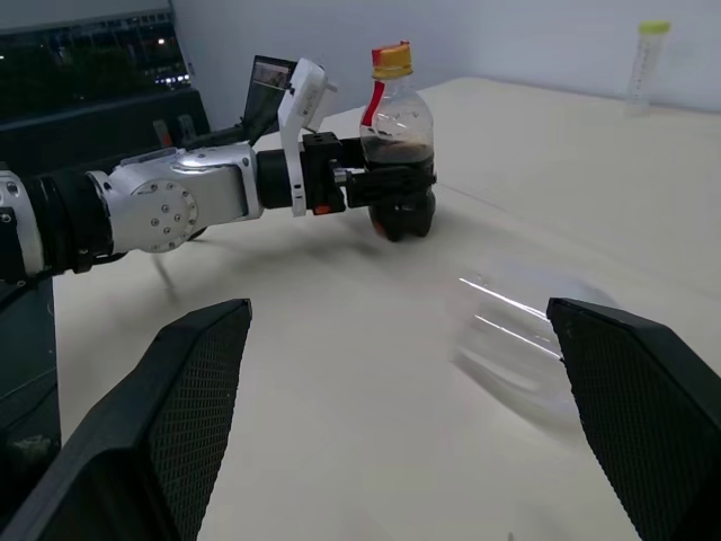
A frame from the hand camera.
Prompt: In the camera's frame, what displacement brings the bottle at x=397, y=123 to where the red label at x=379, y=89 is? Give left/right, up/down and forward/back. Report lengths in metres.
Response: left: 0.015; up: 0.027; back: 0.002

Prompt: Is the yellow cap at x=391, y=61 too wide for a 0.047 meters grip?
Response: no

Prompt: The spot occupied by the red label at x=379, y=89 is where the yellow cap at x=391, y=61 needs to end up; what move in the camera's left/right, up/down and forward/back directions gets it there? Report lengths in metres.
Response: left: 0.009; down: 0.015; forward: 0.017

